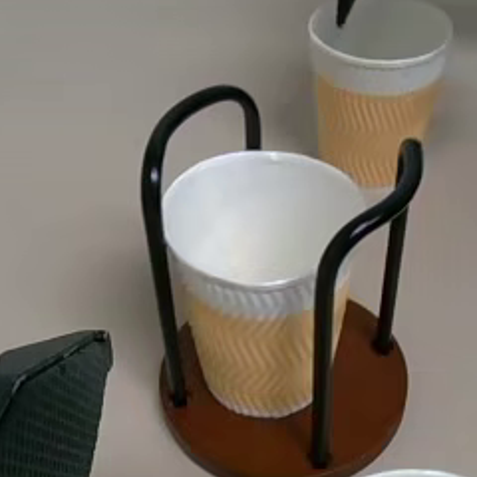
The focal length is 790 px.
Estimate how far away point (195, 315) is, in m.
0.28
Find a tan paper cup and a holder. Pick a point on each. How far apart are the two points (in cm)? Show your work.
Tan paper cup: pixel (376, 66), depth ~ 37.3 cm
Holder: pixel (301, 452), depth ~ 30.4 cm
Difference in the image plane ~ 17.4 cm
Depth difference = 37.3 - 30.4 = 6.9 cm
Straight-line distance = sqrt(difference in the image plane**2 + depth difference**2) = sqrt(17.4**2 + 6.9**2) = 18.7 cm
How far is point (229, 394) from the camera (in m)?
0.31
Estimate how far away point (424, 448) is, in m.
0.32
